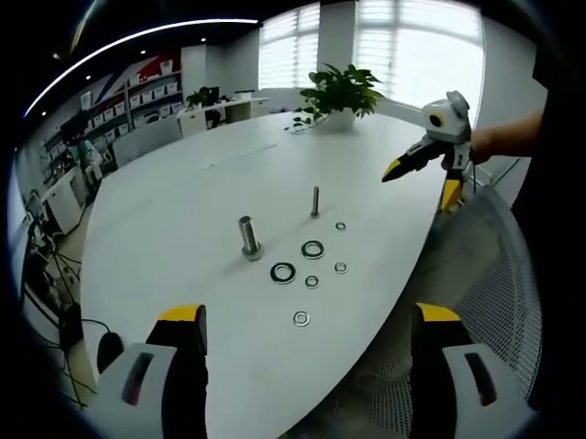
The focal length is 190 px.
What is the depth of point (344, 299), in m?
0.236
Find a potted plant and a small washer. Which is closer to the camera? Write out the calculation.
Potted plant: at (344, 95), depth ≈ 75.6 cm
Small washer: at (312, 255), depth ≈ 29.2 cm
Comparison: 29.2 < 75.6
Closer to the camera: small washer
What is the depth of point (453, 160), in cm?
22.0
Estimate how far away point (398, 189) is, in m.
0.462
